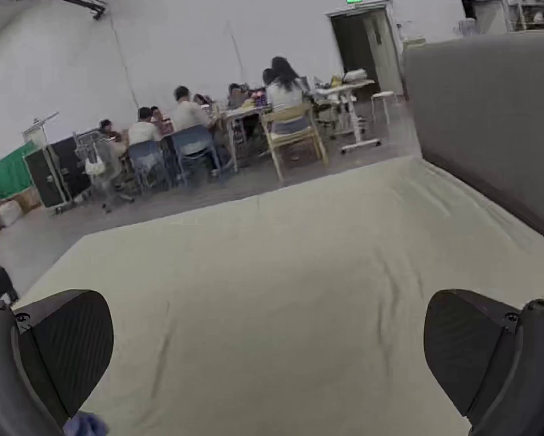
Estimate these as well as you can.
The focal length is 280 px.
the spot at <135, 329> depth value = 0.72 m
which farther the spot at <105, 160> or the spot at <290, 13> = the spot at <290, 13>
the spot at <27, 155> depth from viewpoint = 3.89 m
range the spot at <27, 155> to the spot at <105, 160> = 2.45 m
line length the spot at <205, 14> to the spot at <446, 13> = 5.69 m
